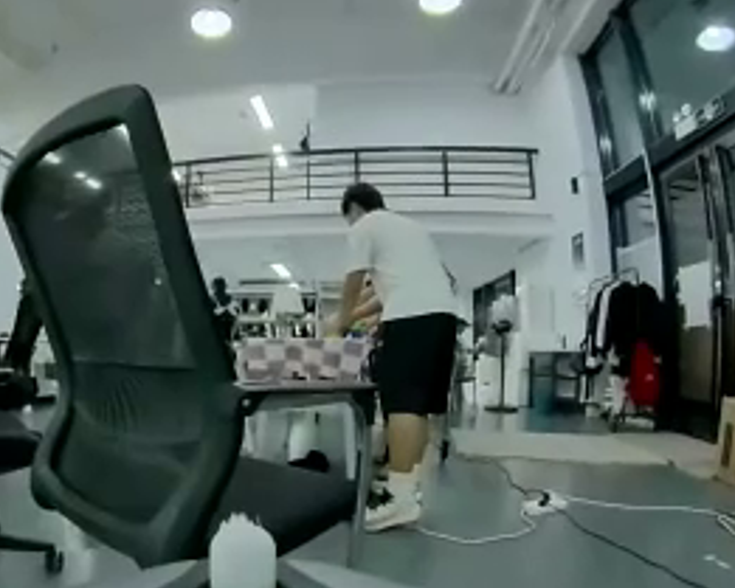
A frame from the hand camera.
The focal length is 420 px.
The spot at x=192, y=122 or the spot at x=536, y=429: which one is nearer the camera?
The spot at x=536, y=429.
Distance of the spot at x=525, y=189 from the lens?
Approximately 6.63 m.
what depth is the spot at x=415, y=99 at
Approximately 6.76 m.
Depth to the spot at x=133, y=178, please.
Approximately 0.41 m.
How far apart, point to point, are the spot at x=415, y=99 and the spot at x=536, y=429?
Approximately 5.14 m.
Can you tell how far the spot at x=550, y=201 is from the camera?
Approximately 6.35 m.
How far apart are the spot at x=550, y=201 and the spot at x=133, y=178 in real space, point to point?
Approximately 6.74 m.
